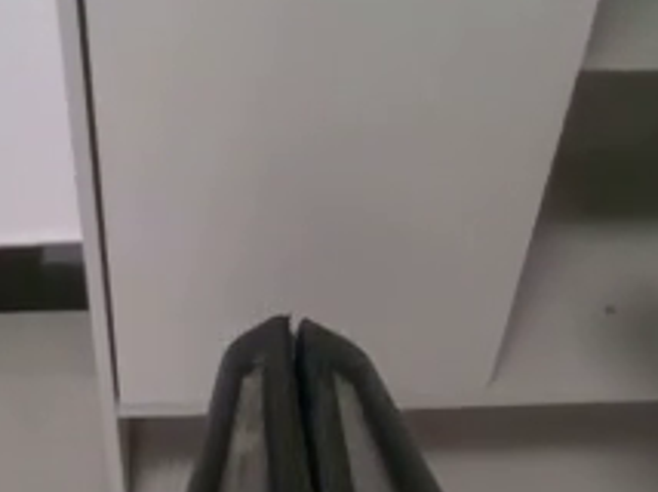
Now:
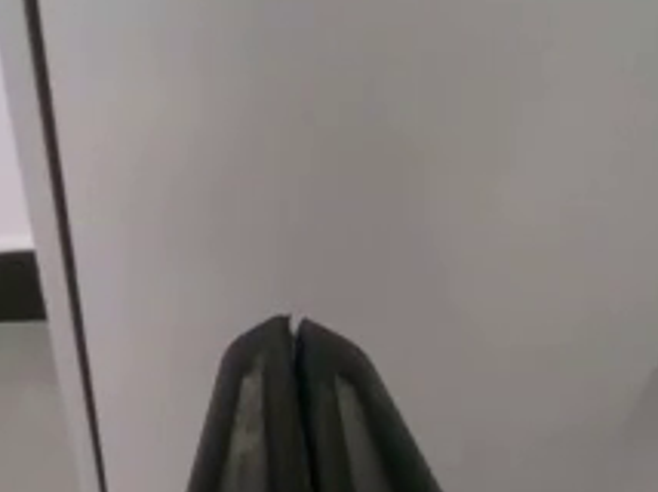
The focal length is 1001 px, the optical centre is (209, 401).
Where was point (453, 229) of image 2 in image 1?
[366, 119]
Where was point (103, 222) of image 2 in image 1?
[126, 109]
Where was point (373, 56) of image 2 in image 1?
out of view
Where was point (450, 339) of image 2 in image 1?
[373, 217]
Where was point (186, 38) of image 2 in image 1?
out of view
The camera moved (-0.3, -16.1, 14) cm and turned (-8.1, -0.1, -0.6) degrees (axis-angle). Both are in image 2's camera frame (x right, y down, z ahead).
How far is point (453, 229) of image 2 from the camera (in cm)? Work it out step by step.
Match in image 1: (366, 119)
Lens distortion: small
Corrected for the turn = (366, 119) rotated by (8.1, 0.1, 0.6) degrees = (380, -39)
Parallax in y = -39 - 229 = -268 px
Pixels from centre = -39 - 401 = -440 px
Depth = (focal length * move down - pixels from centre * move ahead) / parallax = (1001 * (-16.1) - (-440) * 14) / (-268) = (-16116.1 - (-6160)) / (-268) = -9956.1 / (-268) = 37.1 cm
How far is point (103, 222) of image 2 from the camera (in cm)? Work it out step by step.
Match in image 1: (126, 109)
Lens distortion: small
Corrected for the turn = (126, 109) rotated by (8.1, 0.1, 0.6) degrees = (127, -53)
Parallax in y = -53 - 222 = -275 px
Pixels from centre = -53 - 401 = -454 px
Depth = (focal length * move down - pixels from centre * move ahead) / parallax = (1001 * (-16.1) - (-454) * 14) / (-275) = (-16116.1 - (-6356)) / (-275) = -9760.1 / (-275) = 35.5 cm
